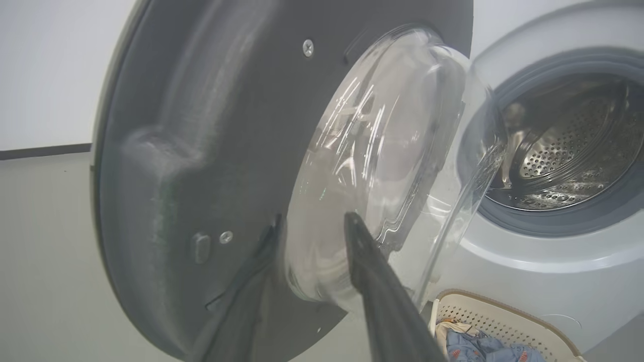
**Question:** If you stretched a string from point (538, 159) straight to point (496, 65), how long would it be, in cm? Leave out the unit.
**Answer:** 19.7

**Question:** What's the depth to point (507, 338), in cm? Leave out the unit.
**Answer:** 55.2

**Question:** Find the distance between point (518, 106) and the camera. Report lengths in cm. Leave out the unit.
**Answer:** 40.4

